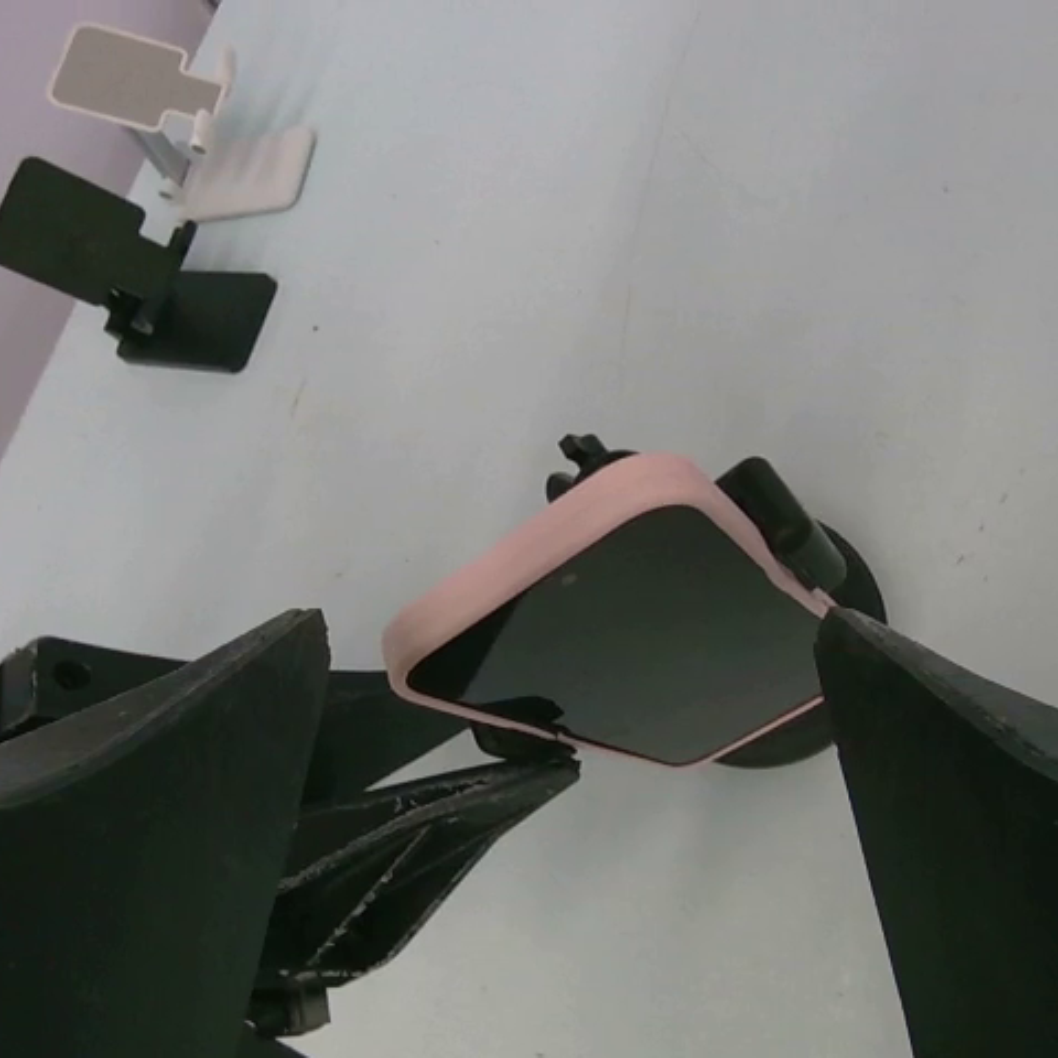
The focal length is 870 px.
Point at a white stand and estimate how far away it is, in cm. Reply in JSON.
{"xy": [122, 78], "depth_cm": 52.8}
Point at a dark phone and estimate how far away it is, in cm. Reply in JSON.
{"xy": [657, 649], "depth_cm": 20.0}
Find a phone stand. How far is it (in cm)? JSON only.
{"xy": [65, 232], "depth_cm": 48.8}
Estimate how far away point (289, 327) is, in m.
0.54
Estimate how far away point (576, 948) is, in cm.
35.8
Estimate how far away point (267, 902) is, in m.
0.12
